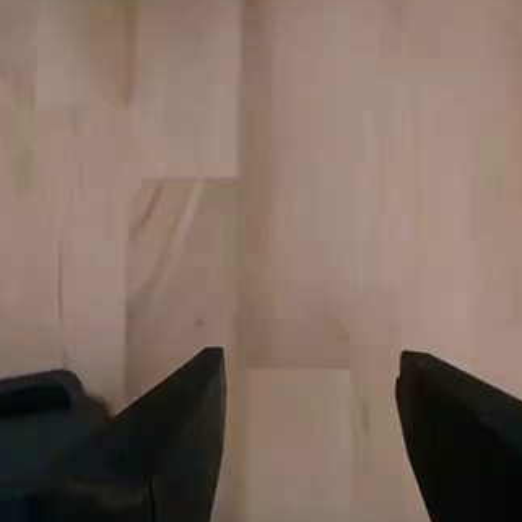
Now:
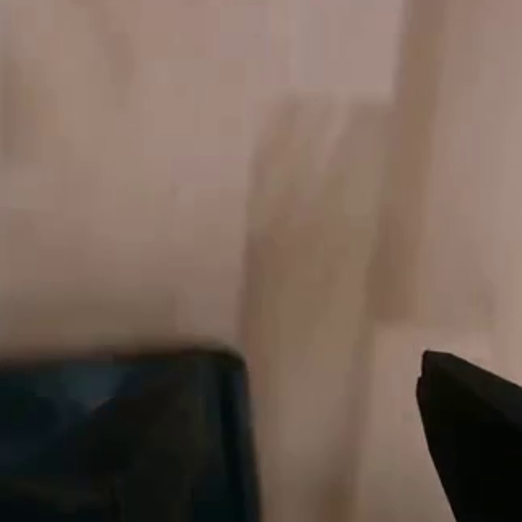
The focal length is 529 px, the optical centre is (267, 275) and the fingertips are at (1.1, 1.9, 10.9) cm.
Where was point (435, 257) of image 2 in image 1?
[290, 302]
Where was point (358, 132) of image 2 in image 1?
[212, 201]
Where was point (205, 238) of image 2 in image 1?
[90, 307]
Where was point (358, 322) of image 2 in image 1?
[230, 367]
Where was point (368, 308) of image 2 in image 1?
[238, 354]
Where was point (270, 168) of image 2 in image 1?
[142, 242]
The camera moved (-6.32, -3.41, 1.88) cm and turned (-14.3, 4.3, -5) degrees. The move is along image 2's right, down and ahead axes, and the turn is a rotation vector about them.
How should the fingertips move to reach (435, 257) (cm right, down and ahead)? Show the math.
Match in image 1: (290, 302)
Lens distortion: small
Corrected for the turn = (290, 302) rotated by (14.3, -4.3, 5) degrees = (254, 169)
Parallax in x = 254 - 435 = -181 px
Pixels from centre = 254 - 267 = -13 px
Depth = (focal length * move right - pixels from centre * move ahead) / parallax = (529 * (-6.32) - (-13) * 1.88) / (-181) = (-3343.28 - (-24.44)) / (-181) = -3318.84 / (-181) = 18.3 cm
Right of the camera = (x - centre x) * depth / focal length = (435 - 267) * 18.3 / 529 = 5.8 cm
Down from the camera = (y - centre y) * depth / focal length = (257 - 275) * 18.3 / 529 = -0.6 cm
Offset = (right, down, depth) - fingertips = (5.8, -0.6, 18.3) - (1.1, 1.9, 10.9) = (4.7, -2.5, 7.4) cm
Between the fingers? no
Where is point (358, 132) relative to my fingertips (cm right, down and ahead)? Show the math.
Match in image 1: (212, 201)
Lens distortion: small
Corrected for the turn = (212, 201) rotated by (14.3, -4.3, 5) degrees = (179, 50)
Parallax in x = 179 - 358 = -179 px
Pixels from centre = 179 - 267 = -88 px
Depth = (focal length * move right - pixels from centre * move ahead) / parallax = (529 * (-6.32) - (-88) * 1.88) / (-179) = (-3343.28 - (-165.44)) / (-179) = -3177.84 / (-179) = 17.8 cm
Right of the camera = (x - centre x) * depth / focal length = (358 - 267) * 17.8 / 529 = 3.1 cm
Down from the camera = (y - centre y) * depth / focal length = (132 - 275) * 17.8 / 529 = -4.8 cm
Offset = (right, down, depth) - fingertips = (3.1, -4.8, 17.8) - (1.1, 1.9, 10.9) = (2.0, -6.7, 6.9) cm
Between the fingers? no
